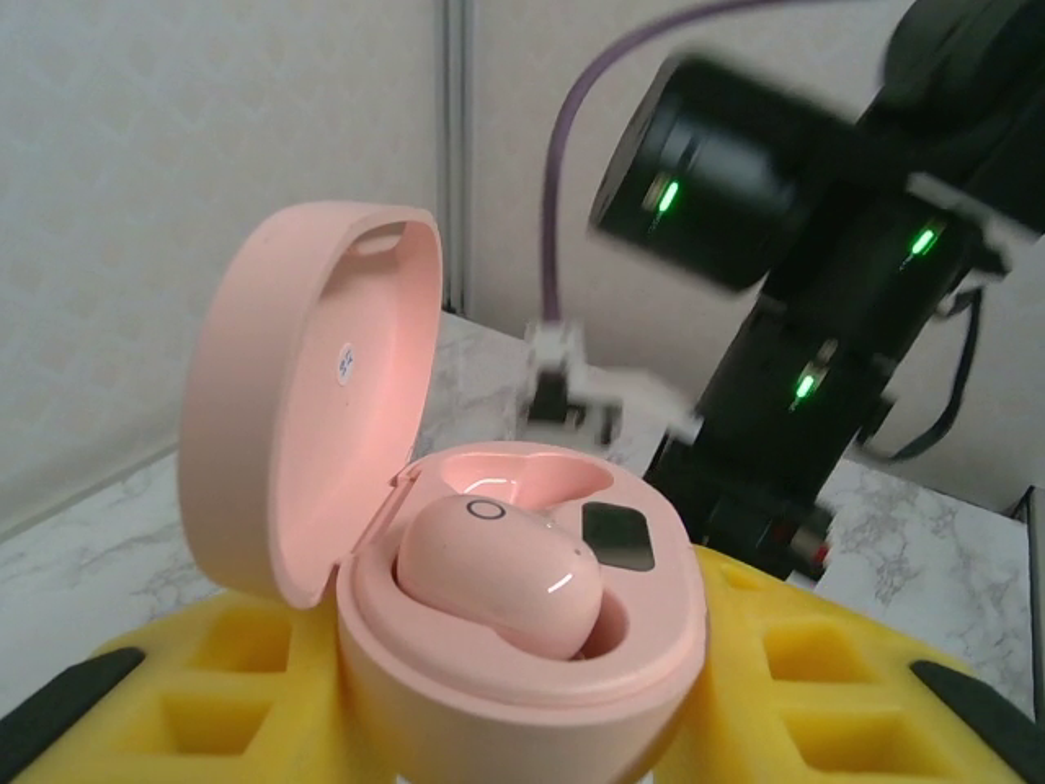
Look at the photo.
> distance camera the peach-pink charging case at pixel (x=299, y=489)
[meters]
Around 0.069 m
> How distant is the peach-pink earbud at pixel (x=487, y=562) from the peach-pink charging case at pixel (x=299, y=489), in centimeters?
Around 2.4 cm
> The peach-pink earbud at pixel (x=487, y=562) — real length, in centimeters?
Around 2.0 cm
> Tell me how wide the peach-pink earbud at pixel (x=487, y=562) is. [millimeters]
Around 12 mm
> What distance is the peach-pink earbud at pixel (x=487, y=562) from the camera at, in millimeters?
Around 58 mm
